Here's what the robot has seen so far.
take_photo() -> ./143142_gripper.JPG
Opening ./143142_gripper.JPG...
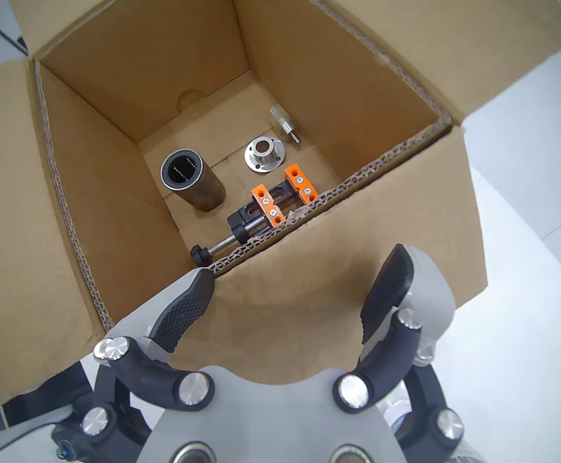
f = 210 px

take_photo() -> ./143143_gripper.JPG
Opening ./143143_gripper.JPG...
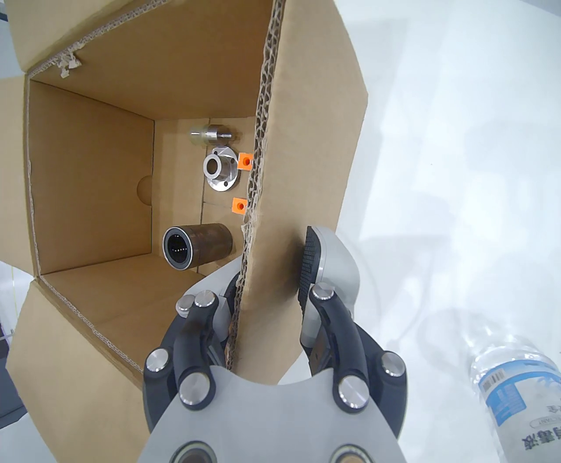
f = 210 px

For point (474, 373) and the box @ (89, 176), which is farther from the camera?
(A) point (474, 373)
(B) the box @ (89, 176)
B
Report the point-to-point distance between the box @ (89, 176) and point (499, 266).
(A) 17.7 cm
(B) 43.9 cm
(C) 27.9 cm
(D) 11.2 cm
B
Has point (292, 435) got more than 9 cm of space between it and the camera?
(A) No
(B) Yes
A
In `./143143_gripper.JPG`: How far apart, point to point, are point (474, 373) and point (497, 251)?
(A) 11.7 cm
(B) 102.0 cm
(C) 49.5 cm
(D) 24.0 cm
A
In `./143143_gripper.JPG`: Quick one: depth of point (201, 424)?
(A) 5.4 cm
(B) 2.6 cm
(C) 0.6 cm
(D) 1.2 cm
A
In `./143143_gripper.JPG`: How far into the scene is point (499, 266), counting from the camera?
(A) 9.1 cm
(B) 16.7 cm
B
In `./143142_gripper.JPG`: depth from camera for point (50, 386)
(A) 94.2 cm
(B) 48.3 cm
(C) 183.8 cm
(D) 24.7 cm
B
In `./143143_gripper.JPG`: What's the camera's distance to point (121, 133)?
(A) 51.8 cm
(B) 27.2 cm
B
